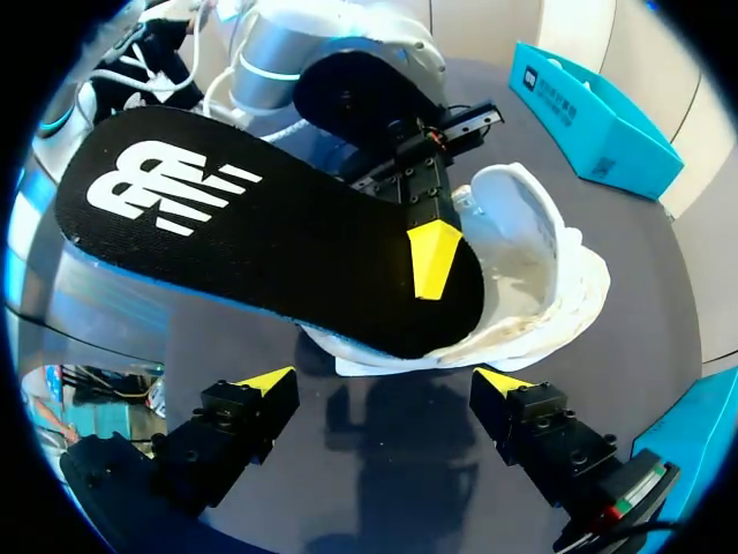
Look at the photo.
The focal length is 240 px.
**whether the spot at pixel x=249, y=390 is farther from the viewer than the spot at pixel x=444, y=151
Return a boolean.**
False

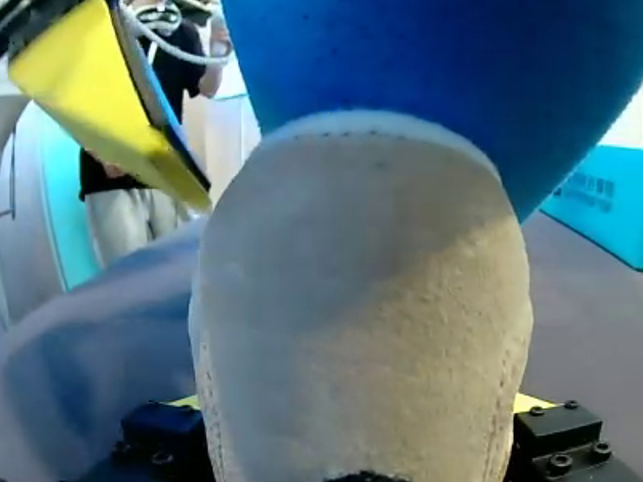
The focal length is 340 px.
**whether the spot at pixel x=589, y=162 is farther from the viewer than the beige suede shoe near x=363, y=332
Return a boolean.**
True

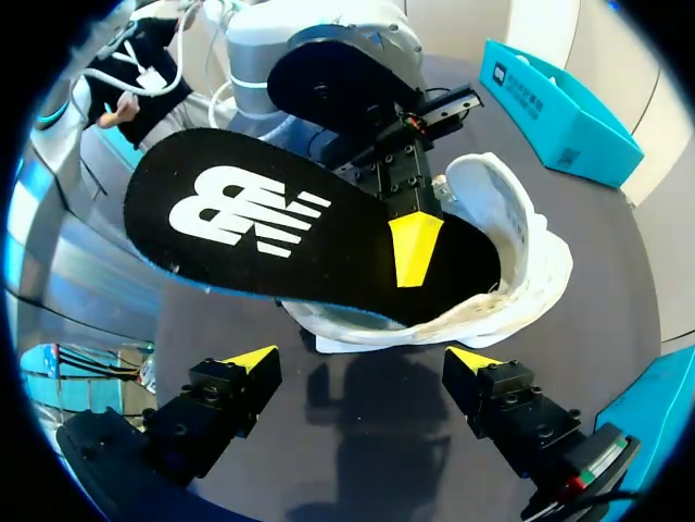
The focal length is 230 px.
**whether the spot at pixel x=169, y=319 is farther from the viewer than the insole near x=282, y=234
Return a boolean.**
True

